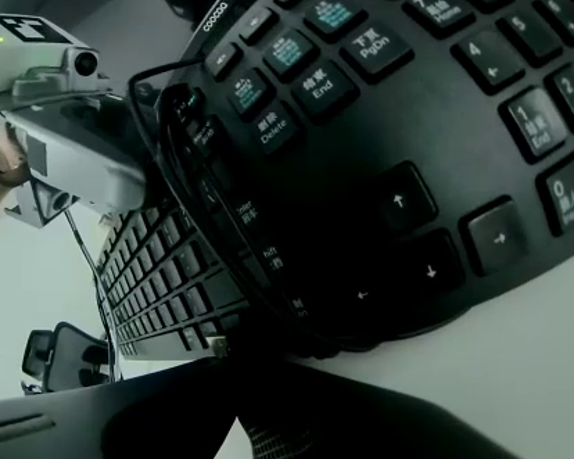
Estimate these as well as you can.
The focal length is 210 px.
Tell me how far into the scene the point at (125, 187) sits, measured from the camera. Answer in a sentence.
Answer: Seen from the camera, the point at (125, 187) lies at a depth of 7.3 cm.
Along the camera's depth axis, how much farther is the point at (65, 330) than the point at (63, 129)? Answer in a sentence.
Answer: The point at (65, 330) is more remote from the camera than the point at (63, 129) by 74.1 cm.
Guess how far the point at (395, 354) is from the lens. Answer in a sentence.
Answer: The distance between the lens and the point at (395, 354) is 6.4 cm.
